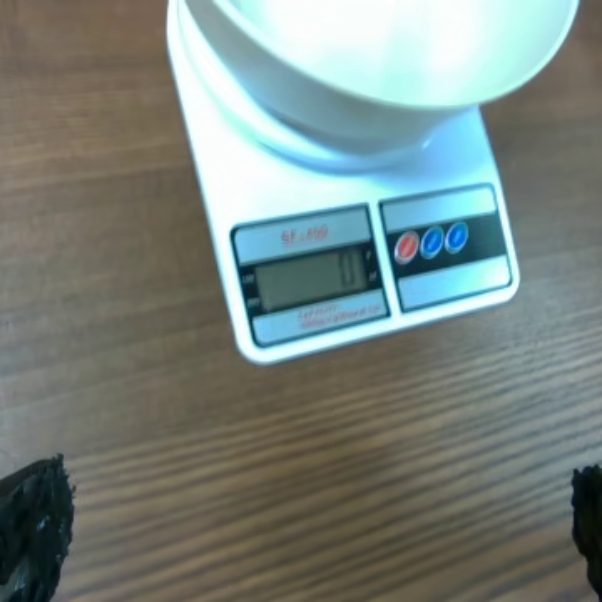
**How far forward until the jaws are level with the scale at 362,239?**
17.4 cm.

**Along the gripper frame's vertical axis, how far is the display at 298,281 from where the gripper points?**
Down by 2.8 cm.

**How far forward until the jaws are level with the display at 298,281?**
15.5 cm.

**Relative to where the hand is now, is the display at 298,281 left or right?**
Left.

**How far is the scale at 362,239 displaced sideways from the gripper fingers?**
Right by 1.3 cm.

